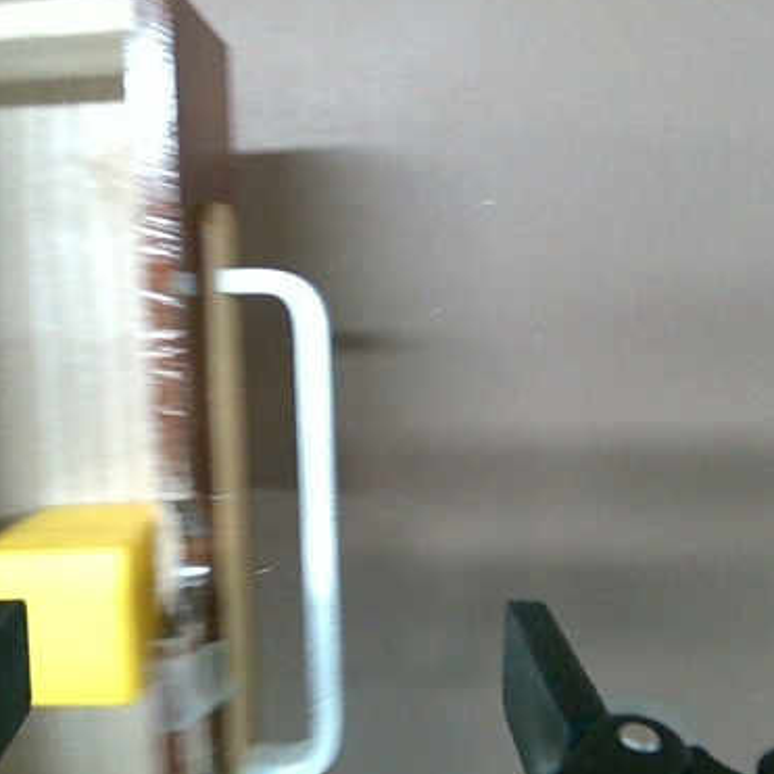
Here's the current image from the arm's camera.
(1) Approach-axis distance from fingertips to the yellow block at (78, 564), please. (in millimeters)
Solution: Around 72 millimeters to go.
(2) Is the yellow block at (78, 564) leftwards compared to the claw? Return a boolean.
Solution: True
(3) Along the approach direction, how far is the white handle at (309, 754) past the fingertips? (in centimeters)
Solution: Estimated 8.5 centimeters.
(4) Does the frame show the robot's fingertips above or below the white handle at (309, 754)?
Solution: In the frame, the robot's fingertips are above the white handle at (309, 754).
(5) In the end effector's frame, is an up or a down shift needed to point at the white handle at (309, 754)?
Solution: You'd move down.
